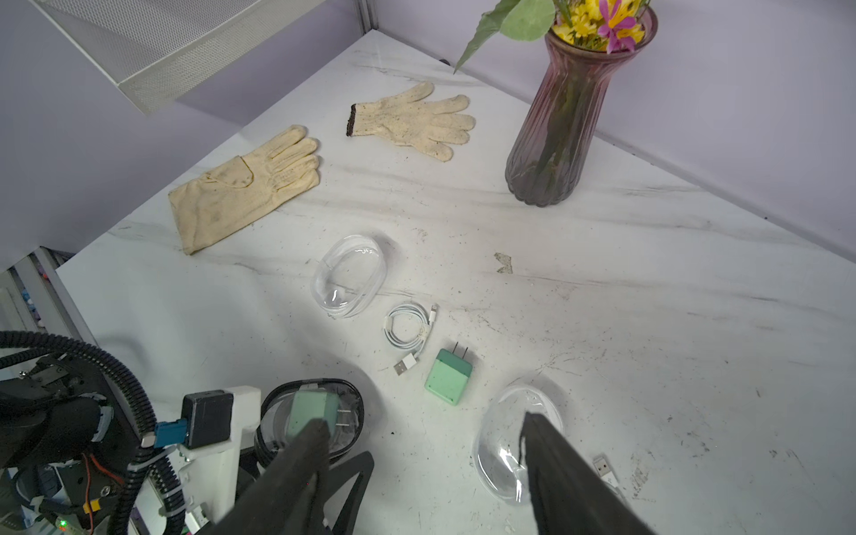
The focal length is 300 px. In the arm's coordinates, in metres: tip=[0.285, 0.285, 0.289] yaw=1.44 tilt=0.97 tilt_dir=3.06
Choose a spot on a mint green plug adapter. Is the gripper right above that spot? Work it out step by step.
Mint green plug adapter: pixel (449, 375)
Spot straight below the gripper: (439, 437)
Offset right in the picture ≈ 0.012 m
Offset up in the picture ≈ 0.056 m
Picture right, in the arm's axes = (cos(yaw), sin(yaw)) = (cos(1.44), sin(1.44)) = (0.130, 0.991)
Picture up, in the arm's axes = (-sin(yaw), cos(yaw)) = (-0.991, 0.130)
Move = offset right · picture right + offset up · picture up = 0.012 · (0.130, 0.991) + 0.056 · (-0.991, 0.130) = (-0.054, 0.019) m
New position = tip + move = (0.285, 0.285) + (-0.054, 0.019) = (0.231, 0.304) m
Distance to move = √((-0.054)² + 0.019²) = 0.057 m
Lined up (within 0.02 m)? 0.057 ≥ 0.02, so no
